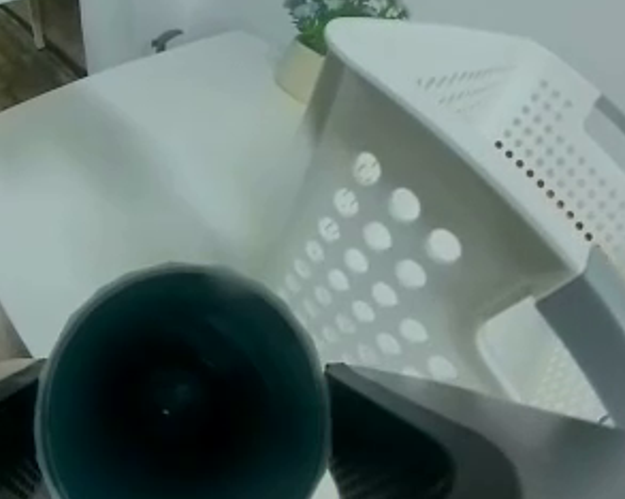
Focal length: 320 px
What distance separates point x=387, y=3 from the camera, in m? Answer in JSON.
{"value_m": 0.435}
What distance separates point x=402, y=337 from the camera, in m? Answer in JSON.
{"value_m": 0.130}
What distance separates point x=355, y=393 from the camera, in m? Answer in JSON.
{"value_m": 0.082}
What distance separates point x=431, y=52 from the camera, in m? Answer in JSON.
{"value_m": 0.152}
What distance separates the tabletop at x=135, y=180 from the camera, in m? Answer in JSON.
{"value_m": 0.304}
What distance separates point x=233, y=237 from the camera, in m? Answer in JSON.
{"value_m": 0.311}
